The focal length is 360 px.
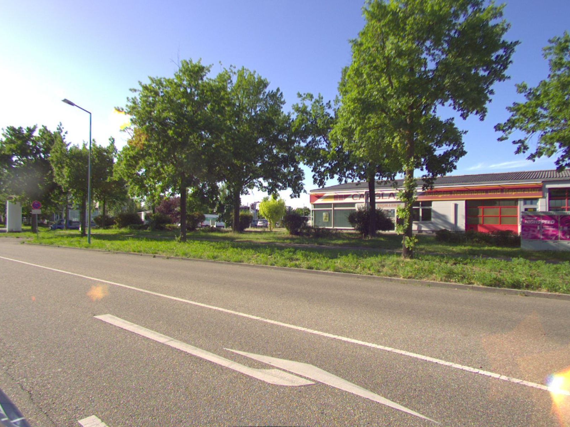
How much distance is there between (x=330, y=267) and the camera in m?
11.4

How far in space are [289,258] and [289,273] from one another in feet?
6.05

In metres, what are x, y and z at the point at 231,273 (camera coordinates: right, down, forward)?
(-1.71, 1.87, 11.35)

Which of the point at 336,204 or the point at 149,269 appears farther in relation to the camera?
the point at 336,204

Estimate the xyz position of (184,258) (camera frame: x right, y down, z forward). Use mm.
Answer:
(-4318, 1895, 15110)

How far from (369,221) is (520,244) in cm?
778

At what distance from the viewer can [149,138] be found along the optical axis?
16608 millimetres

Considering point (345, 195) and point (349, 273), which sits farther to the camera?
point (345, 195)

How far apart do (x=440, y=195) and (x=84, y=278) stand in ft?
90.6

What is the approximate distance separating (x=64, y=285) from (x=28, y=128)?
107ft

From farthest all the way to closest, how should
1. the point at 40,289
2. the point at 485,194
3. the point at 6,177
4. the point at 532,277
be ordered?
the point at 6,177, the point at 485,194, the point at 532,277, the point at 40,289

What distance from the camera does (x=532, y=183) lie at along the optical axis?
1033 inches

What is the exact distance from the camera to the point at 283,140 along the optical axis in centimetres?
2628

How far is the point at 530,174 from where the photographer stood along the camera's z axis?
99.0 feet

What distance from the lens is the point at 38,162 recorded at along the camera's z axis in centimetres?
3155

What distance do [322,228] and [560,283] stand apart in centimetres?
1648

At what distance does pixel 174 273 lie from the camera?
35.9 feet

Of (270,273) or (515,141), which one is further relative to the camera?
(515,141)

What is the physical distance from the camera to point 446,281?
9431 millimetres

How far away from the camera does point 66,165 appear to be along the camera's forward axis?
27039 mm

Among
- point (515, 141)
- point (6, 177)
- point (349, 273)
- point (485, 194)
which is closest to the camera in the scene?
point (349, 273)

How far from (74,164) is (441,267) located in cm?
2727

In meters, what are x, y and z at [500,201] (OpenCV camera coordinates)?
(16.34, -0.85, 27.67)
